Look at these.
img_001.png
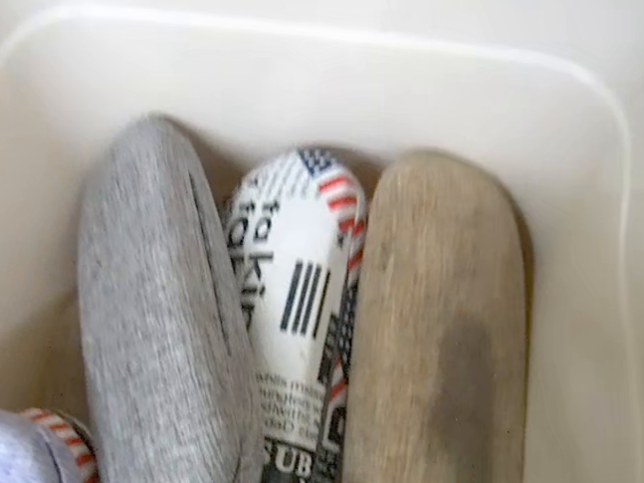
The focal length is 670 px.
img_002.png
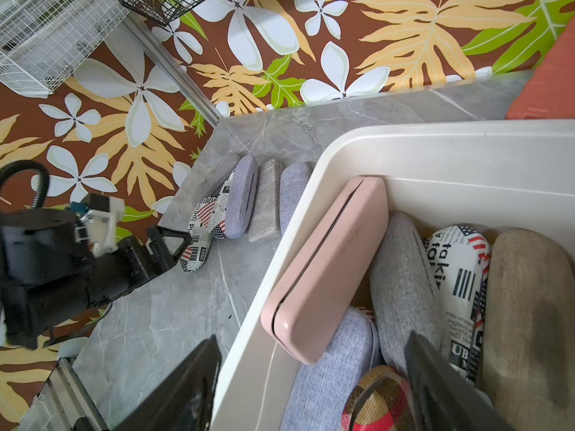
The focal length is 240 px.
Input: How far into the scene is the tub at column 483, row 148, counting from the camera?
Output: roughly 166 millimetres
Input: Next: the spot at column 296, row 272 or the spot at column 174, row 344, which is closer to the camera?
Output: the spot at column 296, row 272
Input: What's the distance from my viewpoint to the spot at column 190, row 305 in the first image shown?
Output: roughly 200 millimetres
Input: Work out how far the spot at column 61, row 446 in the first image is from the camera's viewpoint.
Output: roughly 188 millimetres
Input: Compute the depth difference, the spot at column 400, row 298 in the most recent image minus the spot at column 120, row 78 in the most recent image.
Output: roughly -450 millimetres
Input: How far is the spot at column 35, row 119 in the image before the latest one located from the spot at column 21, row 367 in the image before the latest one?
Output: roughly 90 millimetres
